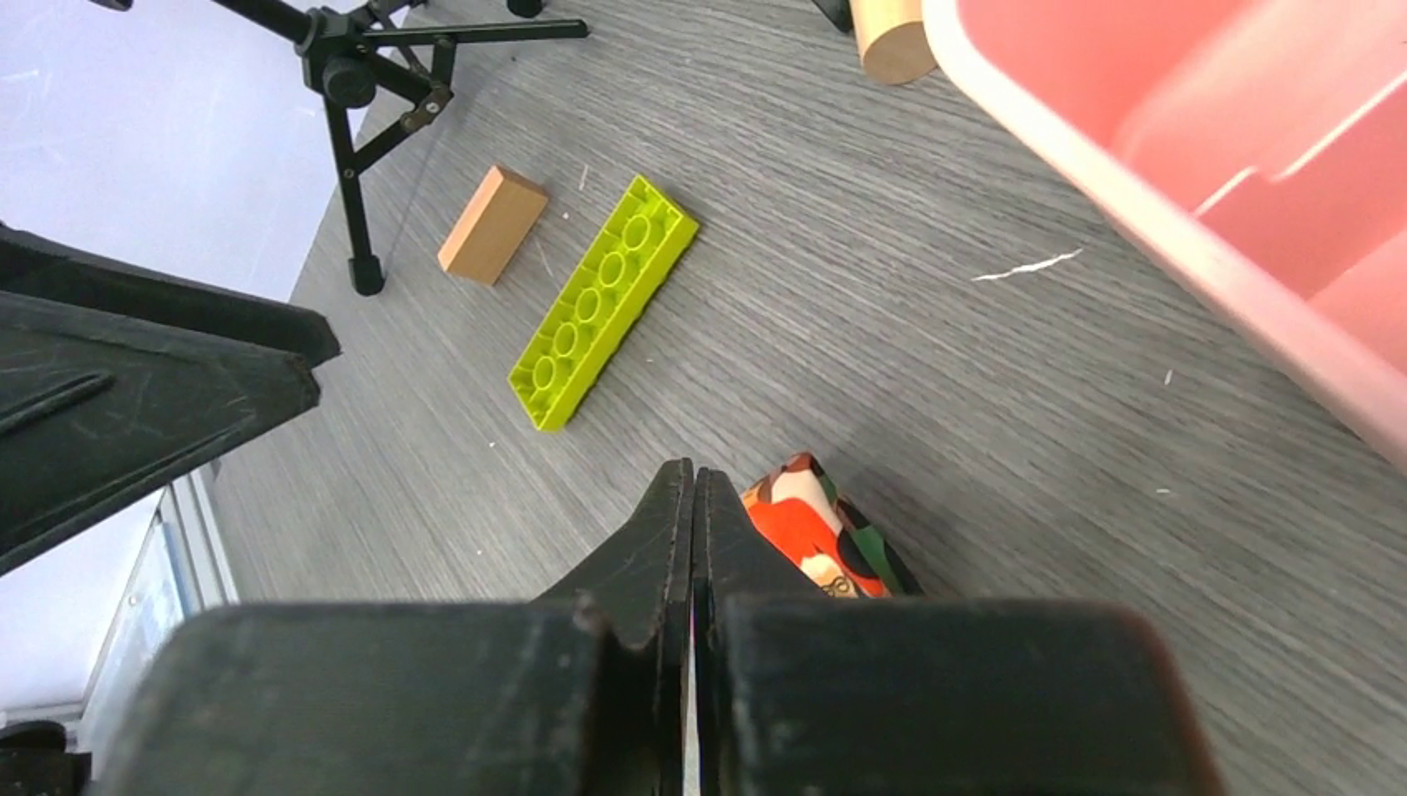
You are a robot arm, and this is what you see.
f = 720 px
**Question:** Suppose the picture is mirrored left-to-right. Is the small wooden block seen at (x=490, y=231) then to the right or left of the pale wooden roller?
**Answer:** right

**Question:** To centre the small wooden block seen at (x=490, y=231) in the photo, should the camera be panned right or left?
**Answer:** left

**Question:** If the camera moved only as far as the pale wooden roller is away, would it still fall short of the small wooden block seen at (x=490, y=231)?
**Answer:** yes

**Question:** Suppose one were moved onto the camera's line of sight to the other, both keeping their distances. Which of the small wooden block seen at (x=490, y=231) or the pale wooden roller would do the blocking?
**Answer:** the pale wooden roller

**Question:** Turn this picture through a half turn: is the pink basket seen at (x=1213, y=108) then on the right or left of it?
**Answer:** left

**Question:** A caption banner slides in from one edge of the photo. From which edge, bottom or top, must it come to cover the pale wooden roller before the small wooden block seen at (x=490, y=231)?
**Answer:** top

